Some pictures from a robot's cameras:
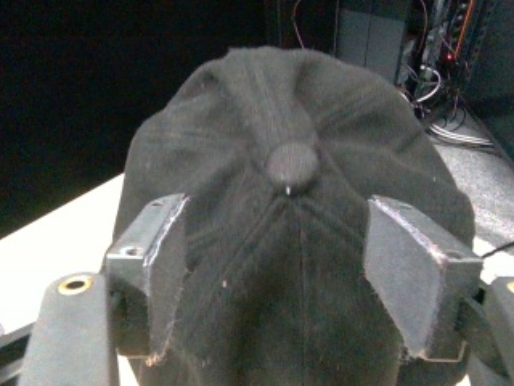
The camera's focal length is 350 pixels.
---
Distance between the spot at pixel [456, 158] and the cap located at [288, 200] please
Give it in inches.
64.3 inches

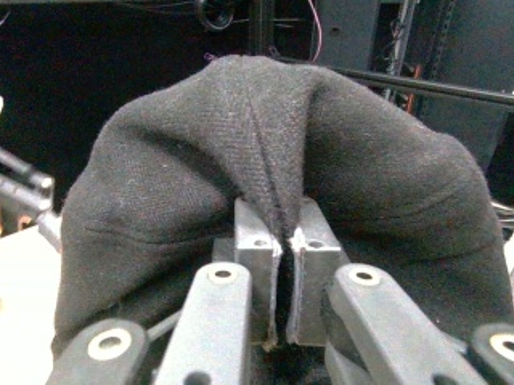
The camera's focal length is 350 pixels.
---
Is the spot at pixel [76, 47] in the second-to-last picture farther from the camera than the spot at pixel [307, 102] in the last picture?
yes

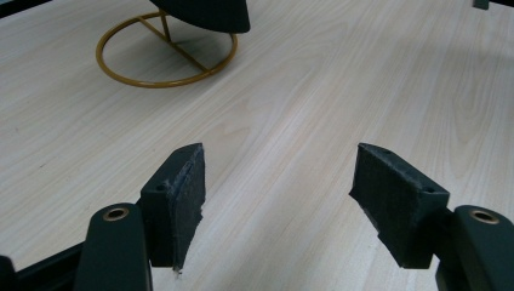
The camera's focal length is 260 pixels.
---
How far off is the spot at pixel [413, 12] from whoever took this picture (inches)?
15.3 inches

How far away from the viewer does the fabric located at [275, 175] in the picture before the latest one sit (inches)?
3.4 inches

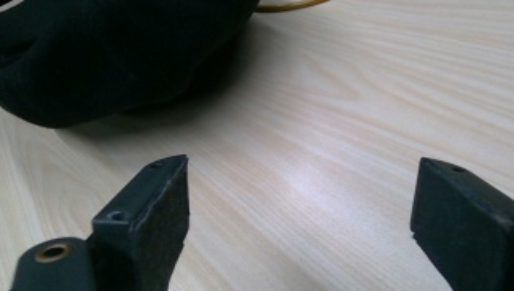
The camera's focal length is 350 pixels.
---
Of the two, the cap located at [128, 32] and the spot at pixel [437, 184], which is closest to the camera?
the spot at pixel [437, 184]

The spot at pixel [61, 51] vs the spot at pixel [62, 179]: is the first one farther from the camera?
no

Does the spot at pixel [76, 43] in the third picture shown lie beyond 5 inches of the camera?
yes

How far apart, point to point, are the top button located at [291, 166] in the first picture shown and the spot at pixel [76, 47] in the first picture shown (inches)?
43.1 inches

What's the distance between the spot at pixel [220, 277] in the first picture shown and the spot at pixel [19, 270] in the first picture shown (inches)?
17.4 inches

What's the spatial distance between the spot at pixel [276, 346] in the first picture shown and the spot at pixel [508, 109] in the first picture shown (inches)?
59.5 inches

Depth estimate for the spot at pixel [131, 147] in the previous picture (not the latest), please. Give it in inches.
8.6 inches

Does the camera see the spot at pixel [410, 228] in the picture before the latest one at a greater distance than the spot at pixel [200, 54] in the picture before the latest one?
no

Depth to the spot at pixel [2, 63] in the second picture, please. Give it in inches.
37.4 inches

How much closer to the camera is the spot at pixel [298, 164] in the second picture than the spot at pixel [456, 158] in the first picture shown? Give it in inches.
56.5 inches

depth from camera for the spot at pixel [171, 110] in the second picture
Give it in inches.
3.7 inches

